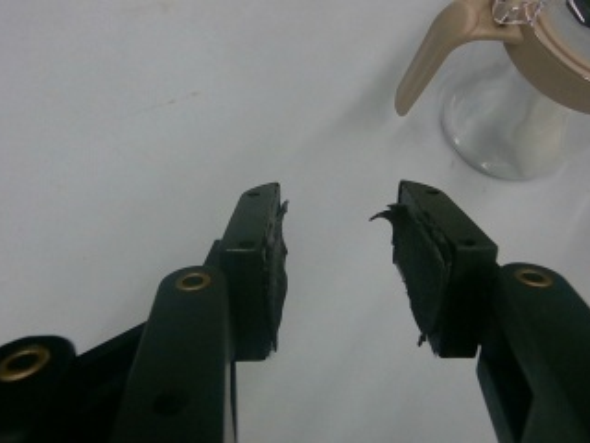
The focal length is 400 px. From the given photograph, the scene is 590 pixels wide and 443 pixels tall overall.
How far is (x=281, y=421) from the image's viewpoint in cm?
17.7

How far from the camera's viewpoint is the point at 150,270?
197 millimetres

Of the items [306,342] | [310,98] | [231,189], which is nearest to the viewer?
[306,342]

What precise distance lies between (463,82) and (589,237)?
11.8 centimetres

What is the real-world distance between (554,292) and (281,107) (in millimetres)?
192

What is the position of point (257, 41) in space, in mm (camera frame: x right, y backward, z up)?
(-23, -250, 112)

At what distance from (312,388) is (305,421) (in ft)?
0.046

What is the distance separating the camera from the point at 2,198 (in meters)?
0.206

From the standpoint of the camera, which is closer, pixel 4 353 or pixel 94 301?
pixel 4 353

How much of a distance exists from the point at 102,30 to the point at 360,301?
0.221m

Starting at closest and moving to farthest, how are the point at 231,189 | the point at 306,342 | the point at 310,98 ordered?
the point at 306,342 → the point at 231,189 → the point at 310,98

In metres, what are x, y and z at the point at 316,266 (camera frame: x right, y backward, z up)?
(0.011, -0.203, -0.023)

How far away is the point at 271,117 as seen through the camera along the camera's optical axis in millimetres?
232

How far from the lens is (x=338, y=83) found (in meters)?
0.243

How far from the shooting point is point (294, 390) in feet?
0.596

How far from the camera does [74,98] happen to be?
229 millimetres

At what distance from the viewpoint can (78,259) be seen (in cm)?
19.7

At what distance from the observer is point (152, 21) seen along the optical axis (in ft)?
0.824

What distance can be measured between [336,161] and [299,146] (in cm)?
2.2

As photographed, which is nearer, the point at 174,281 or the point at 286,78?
the point at 174,281

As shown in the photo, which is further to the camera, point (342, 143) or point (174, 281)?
point (342, 143)

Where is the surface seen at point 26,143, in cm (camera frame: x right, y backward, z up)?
(-14.2, -21.8, 4.2)

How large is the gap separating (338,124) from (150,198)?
0.367 ft
